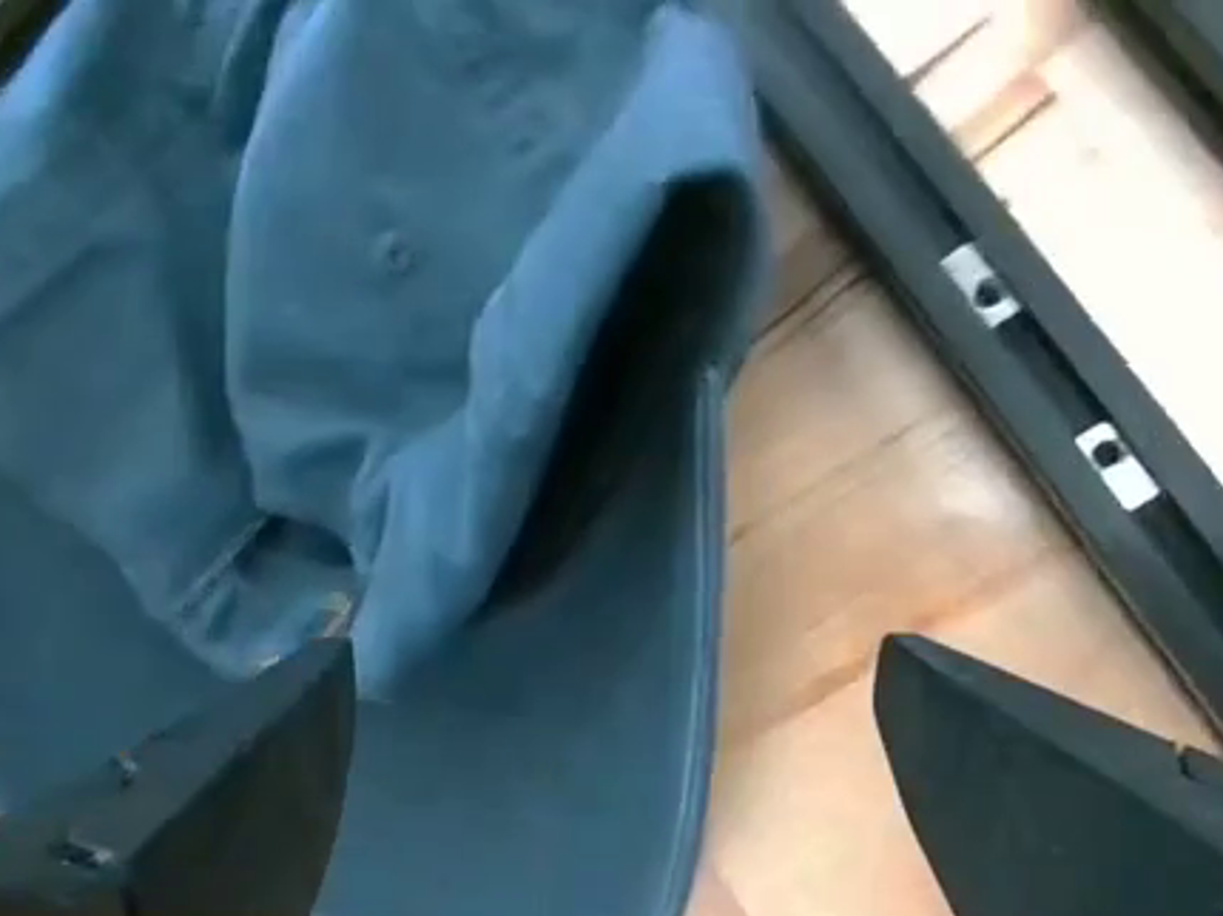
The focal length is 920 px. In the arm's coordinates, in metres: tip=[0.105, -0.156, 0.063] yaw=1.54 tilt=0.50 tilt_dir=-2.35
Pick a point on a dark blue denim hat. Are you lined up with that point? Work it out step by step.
Dark blue denim hat: pixel (291, 285)
Spot straight below the gripper: (698, 627)
Offset right in the image: about -0.087 m
Offset up in the image: about 0.062 m
Image right, in the arm's axes = (cos(yaw), sin(yaw)) = (cos(1.54), sin(1.54)) = (0.031, 1.000)
Image up, in the arm's axes = (-sin(yaw), cos(yaw)) = (-1.000, 0.031)
Move = offset right * image right + offset up * image up = -0.087 * (0.031, 1.000) + 0.062 * (-1.000, 0.031) = (-0.065, -0.085) m
Target = tip + move = (0.105, -0.156) + (-0.065, -0.085) = (0.040, -0.241) m
Distance to move = sqrt((-0.065)^2 + (-0.085)^2) = 0.107 m
Lined up (within 0.02 m)? 0.107 >= 0.02, so no
